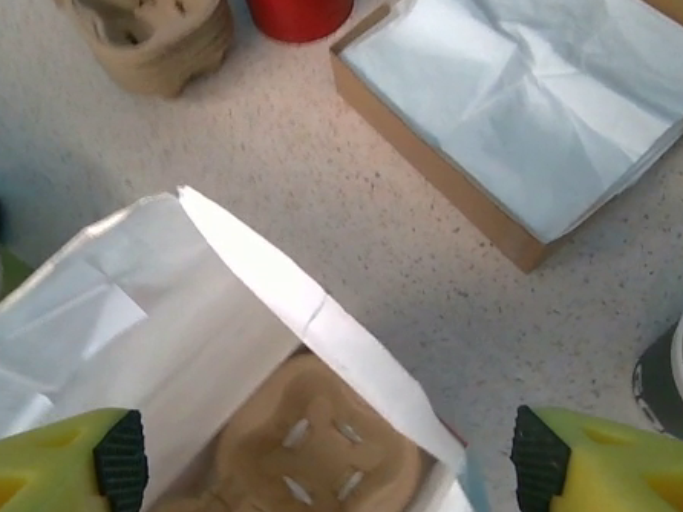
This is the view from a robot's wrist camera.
Suppose the brown cardboard carrier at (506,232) stays put and the gripper edges right from the camera's view. Does the gap between them shrink? -> yes
Suppose a half-photo thumbnail must exclude the brown cardboard carrier. Which half, right or left, should it show? -> left
Suppose the lens faces north horizontally: is the paper bag at (169,308) more to the west or east of the image centre? -> west
